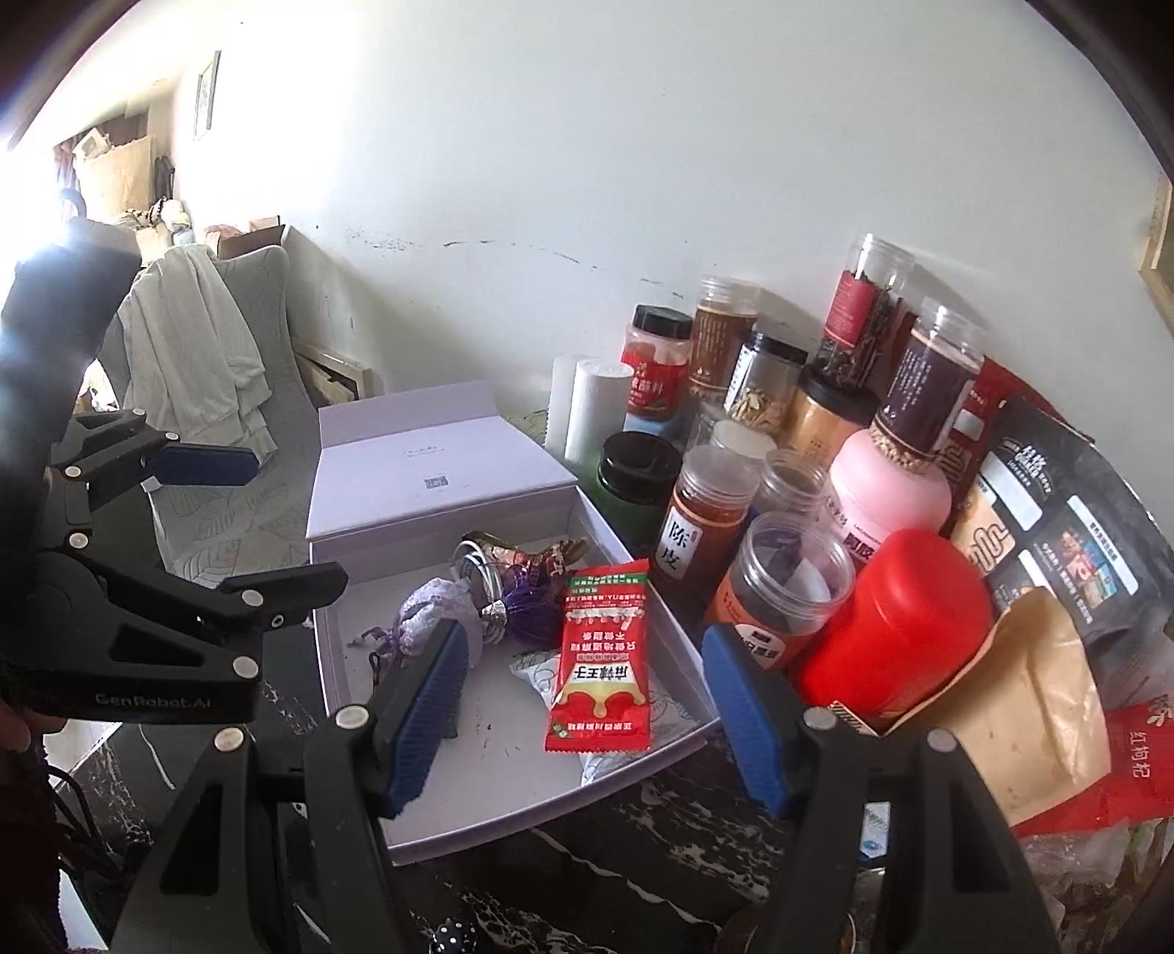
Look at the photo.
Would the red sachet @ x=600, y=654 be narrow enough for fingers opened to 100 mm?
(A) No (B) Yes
(B) Yes
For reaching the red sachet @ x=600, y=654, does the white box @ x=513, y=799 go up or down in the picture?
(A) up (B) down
(A) up
